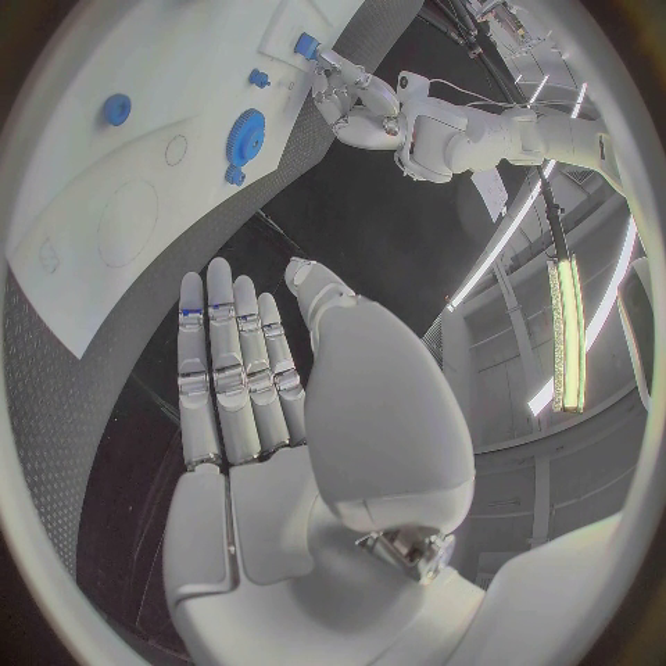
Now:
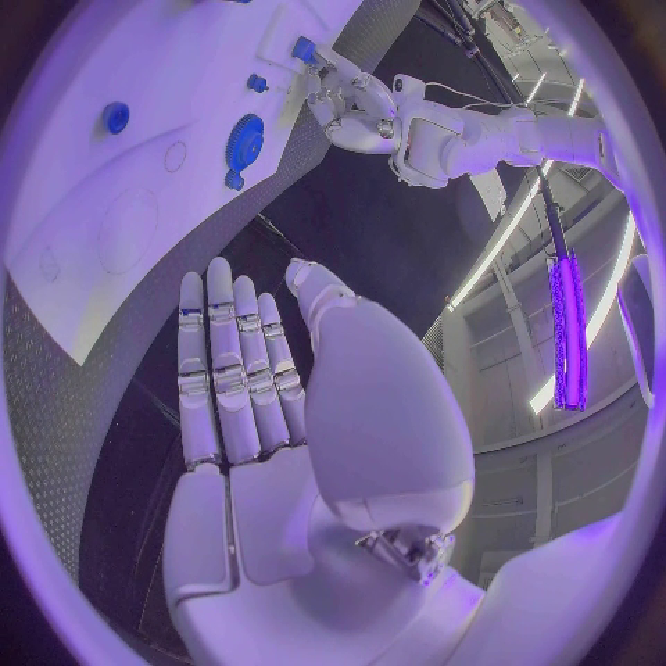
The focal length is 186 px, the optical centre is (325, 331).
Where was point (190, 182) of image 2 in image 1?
[191, 176]
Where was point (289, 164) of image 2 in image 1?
[290, 160]
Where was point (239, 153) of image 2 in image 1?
[240, 148]
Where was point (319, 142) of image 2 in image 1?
[321, 139]
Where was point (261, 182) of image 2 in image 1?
[262, 178]
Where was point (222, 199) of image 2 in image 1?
[223, 194]
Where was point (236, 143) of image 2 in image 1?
[237, 138]
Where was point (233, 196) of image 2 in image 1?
[234, 191]
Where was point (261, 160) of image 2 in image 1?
[262, 155]
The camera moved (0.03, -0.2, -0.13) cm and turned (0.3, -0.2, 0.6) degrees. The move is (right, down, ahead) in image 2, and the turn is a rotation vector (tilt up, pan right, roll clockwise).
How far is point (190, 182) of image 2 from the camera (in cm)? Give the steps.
In image 1: (191, 176)
Lens distortion: too large to triangulate
Depth ≈ 13.2 cm
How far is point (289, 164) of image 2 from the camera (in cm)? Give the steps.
In image 1: (290, 160)
Lens distortion: too large to triangulate
Depth ≈ 34.4 cm
